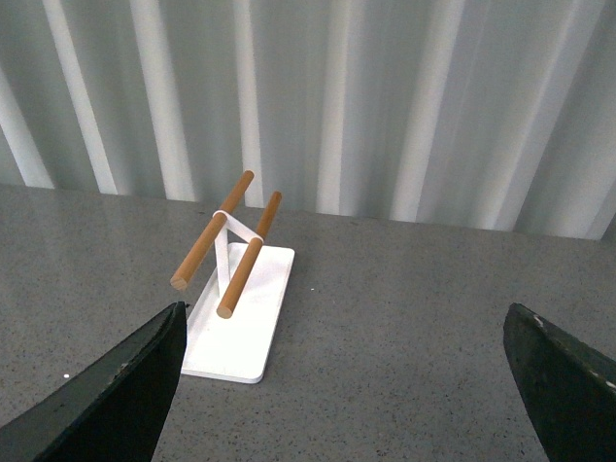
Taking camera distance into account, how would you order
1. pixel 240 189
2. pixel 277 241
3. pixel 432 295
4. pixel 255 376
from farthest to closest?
pixel 277 241 > pixel 432 295 > pixel 240 189 > pixel 255 376

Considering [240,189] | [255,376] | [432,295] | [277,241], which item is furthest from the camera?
[277,241]

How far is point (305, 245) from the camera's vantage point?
65.4 cm

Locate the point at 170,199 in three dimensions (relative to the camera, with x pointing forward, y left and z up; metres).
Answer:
(0.777, 0.276, 0.062)

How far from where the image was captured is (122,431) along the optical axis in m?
0.071

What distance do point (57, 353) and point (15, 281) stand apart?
17.9 cm

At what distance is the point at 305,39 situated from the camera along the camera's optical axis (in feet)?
1.989

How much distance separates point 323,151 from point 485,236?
336 millimetres

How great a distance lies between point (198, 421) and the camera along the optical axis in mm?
372

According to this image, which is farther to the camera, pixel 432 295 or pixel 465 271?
pixel 465 271

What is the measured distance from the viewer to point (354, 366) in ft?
1.439

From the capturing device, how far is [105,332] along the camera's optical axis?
0.465 metres

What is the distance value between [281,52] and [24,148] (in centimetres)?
55.0

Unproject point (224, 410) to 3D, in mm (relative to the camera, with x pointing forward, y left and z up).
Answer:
(383, 83, -180)

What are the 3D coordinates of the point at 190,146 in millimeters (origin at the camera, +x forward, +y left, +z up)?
(710, 214, 155)

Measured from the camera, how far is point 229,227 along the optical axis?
455 mm

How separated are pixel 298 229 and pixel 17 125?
1.872ft

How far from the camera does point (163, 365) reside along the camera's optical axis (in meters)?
0.085

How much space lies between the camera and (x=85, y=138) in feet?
2.360

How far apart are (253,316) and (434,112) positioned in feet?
1.390

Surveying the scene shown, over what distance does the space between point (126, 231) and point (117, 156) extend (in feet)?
0.577

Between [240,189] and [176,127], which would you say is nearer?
[240,189]

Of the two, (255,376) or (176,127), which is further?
(176,127)
